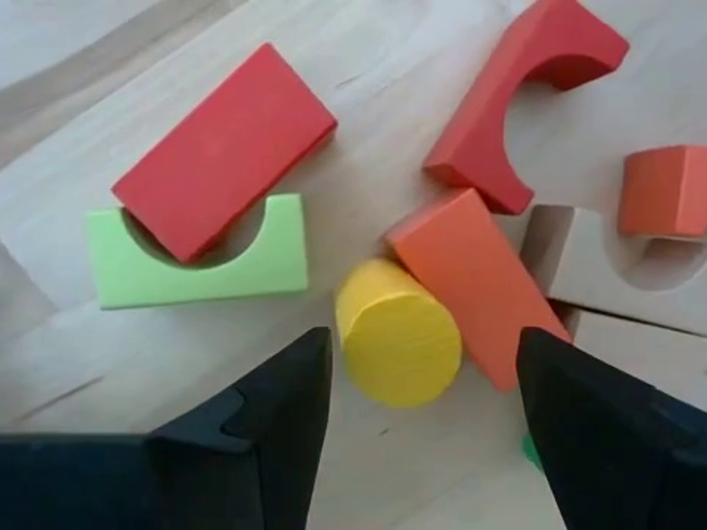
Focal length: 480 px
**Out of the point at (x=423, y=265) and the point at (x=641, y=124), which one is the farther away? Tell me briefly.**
The point at (x=641, y=124) is further.

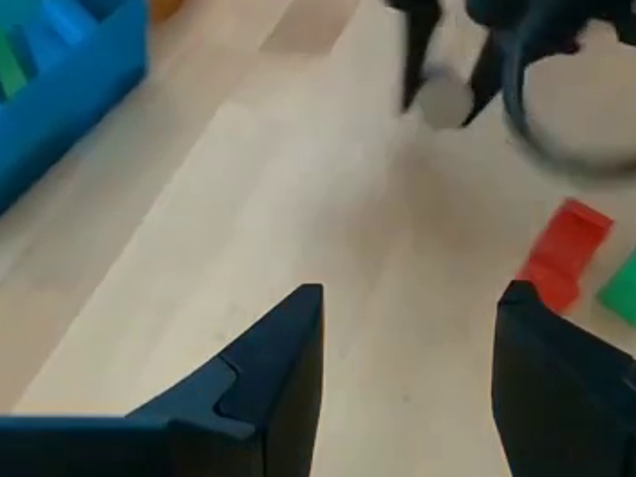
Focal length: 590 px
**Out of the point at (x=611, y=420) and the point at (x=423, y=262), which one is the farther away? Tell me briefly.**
The point at (x=423, y=262) is further.

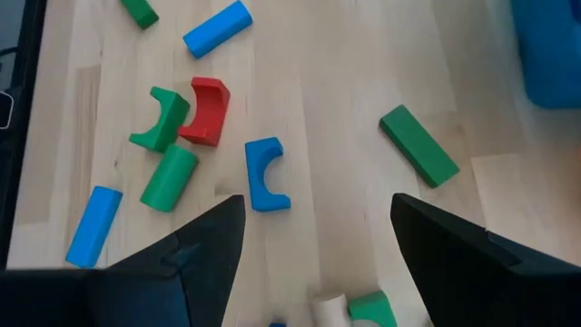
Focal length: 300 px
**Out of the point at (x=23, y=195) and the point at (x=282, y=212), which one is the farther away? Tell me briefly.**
The point at (x=23, y=195) is further.

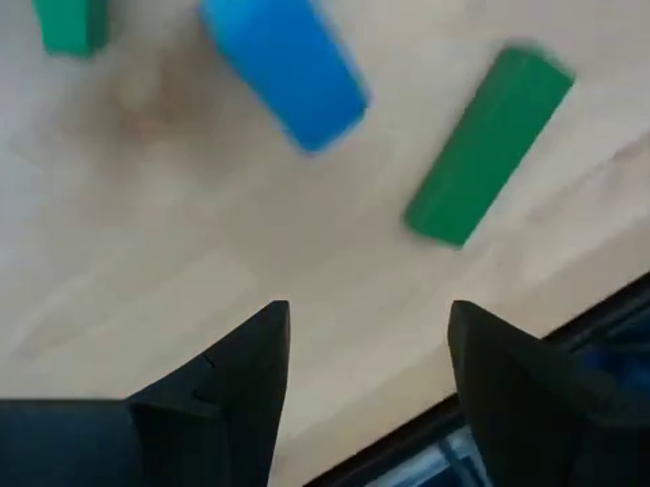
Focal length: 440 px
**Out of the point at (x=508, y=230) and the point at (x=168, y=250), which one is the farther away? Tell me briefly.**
The point at (x=508, y=230) is further.

